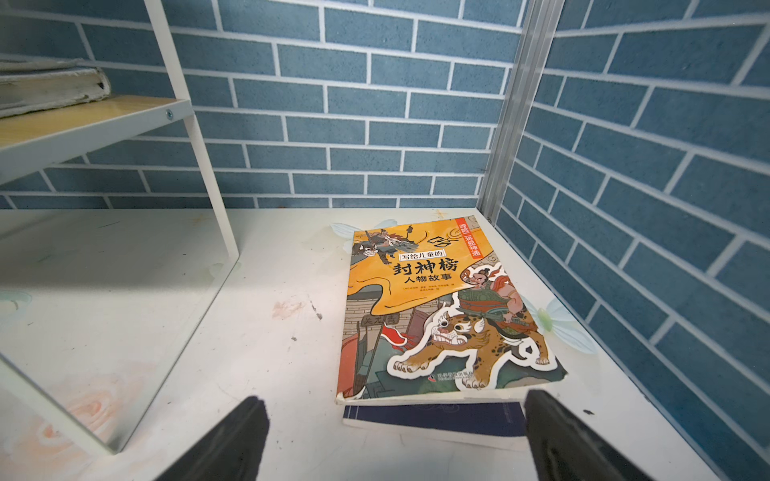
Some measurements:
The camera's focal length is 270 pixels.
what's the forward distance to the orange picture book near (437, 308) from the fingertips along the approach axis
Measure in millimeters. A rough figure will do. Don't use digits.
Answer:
One hundred fifty-four millimetres
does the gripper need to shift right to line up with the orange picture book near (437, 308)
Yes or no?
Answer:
Yes
